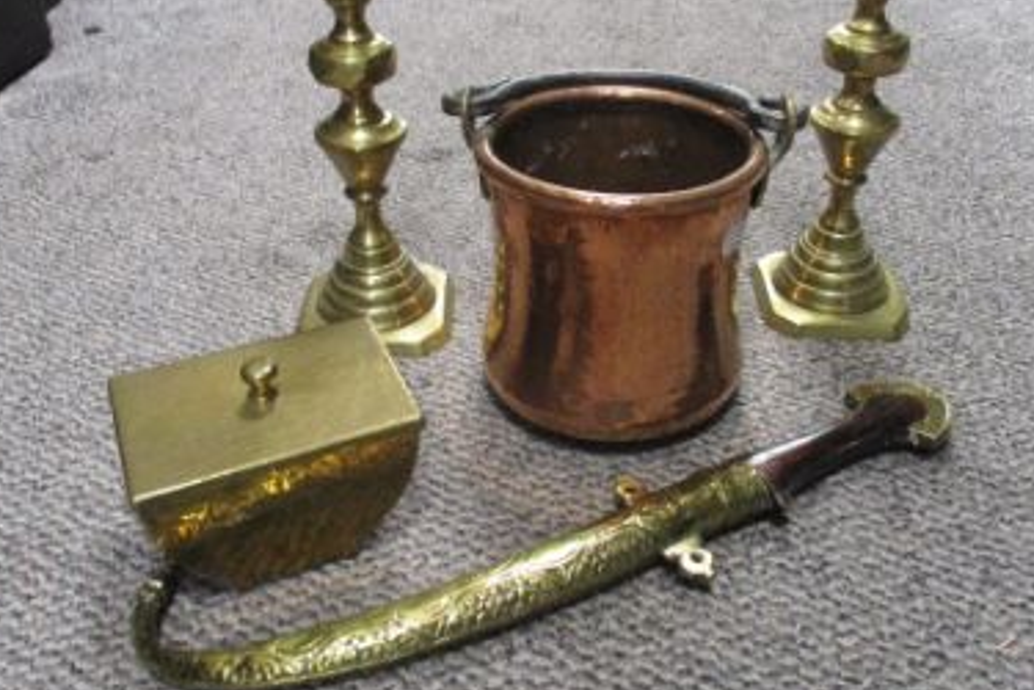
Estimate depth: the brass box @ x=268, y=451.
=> Approximately 71.0 centimetres.
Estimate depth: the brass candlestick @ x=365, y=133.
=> Approximately 88.0 centimetres.
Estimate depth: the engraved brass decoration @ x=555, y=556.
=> Approximately 75.3 centimetres.
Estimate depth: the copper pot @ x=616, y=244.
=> Approximately 77.8 centimetres.
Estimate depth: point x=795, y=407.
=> Approximately 90.4 centimetres.
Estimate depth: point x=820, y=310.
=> Approximately 96.1 centimetres.
